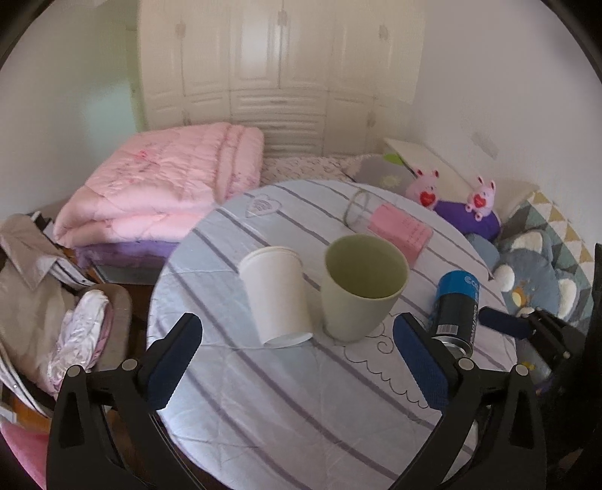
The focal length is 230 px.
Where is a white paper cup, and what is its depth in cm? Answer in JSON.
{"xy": [277, 295], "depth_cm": 22.0}
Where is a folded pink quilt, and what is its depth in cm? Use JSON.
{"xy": [158, 189], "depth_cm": 71.5}
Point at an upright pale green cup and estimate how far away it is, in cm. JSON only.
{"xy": [361, 287], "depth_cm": 24.0}
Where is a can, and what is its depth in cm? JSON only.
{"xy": [455, 313], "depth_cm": 20.2}
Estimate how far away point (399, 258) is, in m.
0.201
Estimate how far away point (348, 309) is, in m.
0.183
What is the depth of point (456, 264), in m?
0.328
